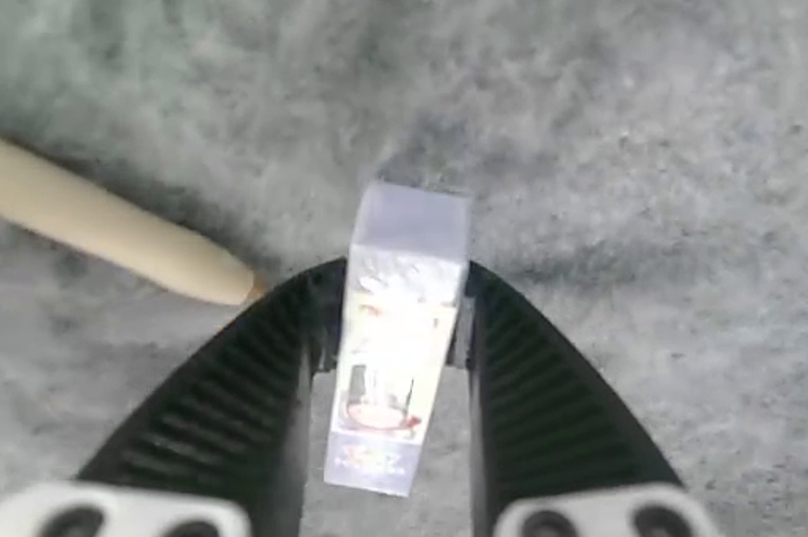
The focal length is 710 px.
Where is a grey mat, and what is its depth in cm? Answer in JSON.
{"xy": [676, 25], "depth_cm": 13.4}
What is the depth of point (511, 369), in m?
0.106
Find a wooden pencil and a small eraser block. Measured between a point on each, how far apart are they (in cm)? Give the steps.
Wooden pencil: at (80, 215), depth ≈ 13.4 cm
Small eraser block: at (395, 357), depth ≈ 12.6 cm
Offset across the image ≈ 6.4 cm
Depth offset = 13.4 - 12.6 = 0.8 cm
Distance = √(offset across the image² + depth offset²) = √(6.4² + 0.8²) = 6.4 cm
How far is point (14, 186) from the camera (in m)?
0.129
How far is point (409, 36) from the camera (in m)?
0.132
